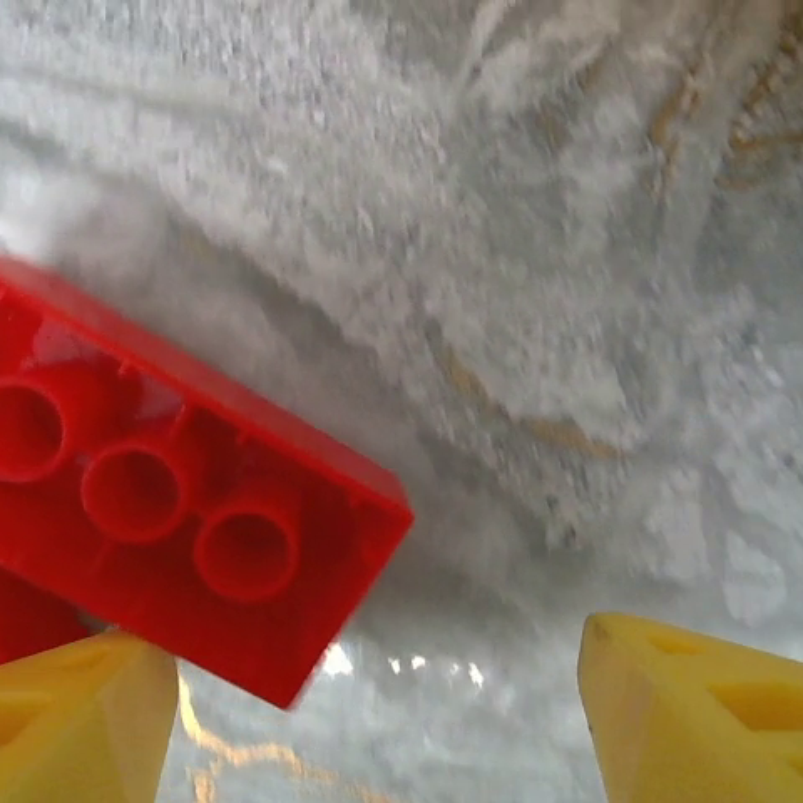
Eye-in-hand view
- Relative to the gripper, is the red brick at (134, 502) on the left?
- Yes.
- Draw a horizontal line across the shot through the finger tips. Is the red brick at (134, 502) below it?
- No.
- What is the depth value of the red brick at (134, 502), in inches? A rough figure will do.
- 3 in.
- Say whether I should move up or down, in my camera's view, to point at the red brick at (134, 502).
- Up.
